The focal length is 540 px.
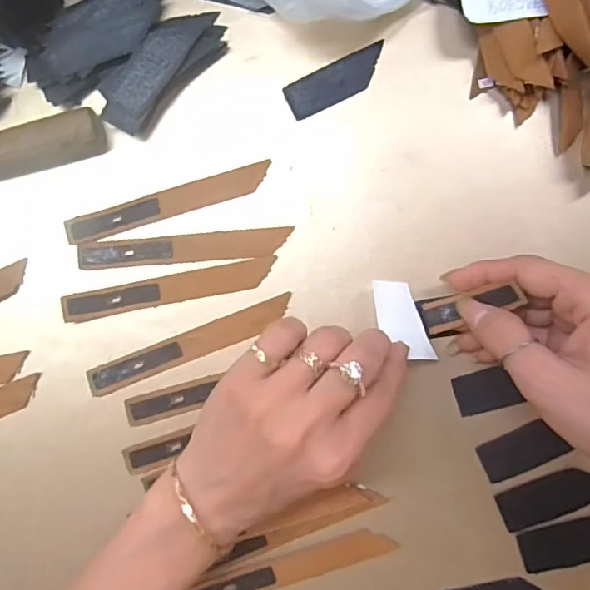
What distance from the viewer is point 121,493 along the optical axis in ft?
1.04

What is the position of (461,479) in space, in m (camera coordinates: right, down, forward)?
(0.094, 0.103, 0.311)

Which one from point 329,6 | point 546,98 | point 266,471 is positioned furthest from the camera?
point 546,98

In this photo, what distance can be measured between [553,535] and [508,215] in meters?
0.18

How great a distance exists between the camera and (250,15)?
0.31 metres

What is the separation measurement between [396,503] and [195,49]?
285 mm

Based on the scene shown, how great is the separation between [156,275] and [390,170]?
15.2 cm

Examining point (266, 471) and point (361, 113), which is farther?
point (361, 113)

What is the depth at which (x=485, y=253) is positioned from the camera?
31.2 cm

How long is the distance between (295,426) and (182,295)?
0.407ft

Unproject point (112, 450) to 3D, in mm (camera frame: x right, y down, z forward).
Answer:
(-106, 90, 319)

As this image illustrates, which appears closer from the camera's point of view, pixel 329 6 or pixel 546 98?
pixel 329 6

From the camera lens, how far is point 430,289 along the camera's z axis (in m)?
0.31

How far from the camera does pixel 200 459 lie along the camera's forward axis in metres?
0.26

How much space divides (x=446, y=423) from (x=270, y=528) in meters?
0.12

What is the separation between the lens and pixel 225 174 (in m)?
0.32

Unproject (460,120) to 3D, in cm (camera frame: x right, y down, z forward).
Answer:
(9.8, -10.4, 31.1)

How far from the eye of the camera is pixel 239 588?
318 mm

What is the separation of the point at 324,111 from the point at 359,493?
22.1 centimetres

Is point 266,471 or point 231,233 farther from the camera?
point 231,233

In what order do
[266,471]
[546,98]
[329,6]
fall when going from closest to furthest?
[266,471], [329,6], [546,98]

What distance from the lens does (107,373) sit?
0.32m

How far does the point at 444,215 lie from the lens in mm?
315
